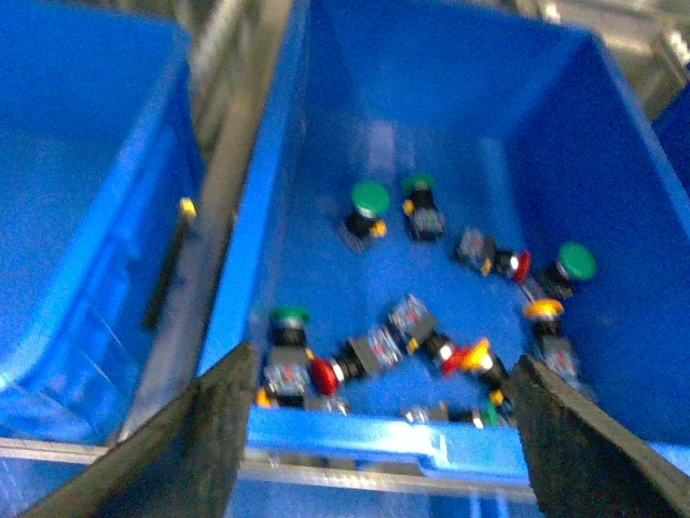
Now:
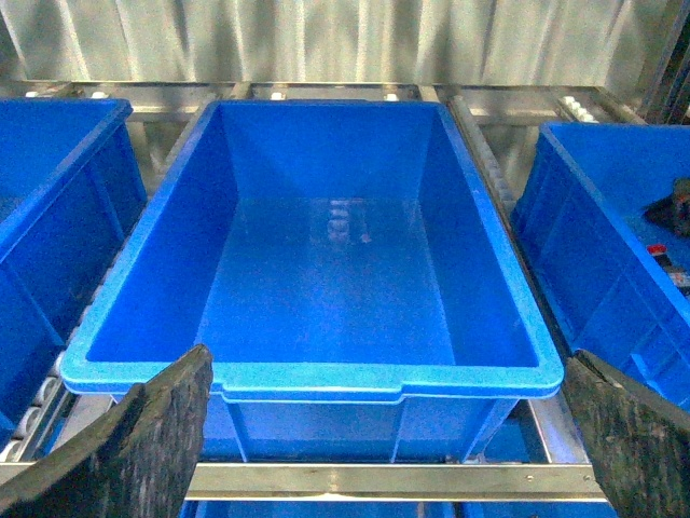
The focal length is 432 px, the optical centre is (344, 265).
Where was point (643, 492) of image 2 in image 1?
on the gripper
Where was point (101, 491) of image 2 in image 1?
on the gripper
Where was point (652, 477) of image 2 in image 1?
on the gripper
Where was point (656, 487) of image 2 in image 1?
on the gripper
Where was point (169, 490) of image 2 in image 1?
on the gripper
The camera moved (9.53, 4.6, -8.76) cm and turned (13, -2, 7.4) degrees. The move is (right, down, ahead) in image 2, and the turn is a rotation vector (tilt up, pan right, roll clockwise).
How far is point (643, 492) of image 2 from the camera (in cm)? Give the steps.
Match in image 1: it moves with the camera, so can't triangulate
Depth ≈ 7.6 cm
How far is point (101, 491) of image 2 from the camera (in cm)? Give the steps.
Match in image 1: it moves with the camera, so can't triangulate
Depth ≈ 6.7 cm
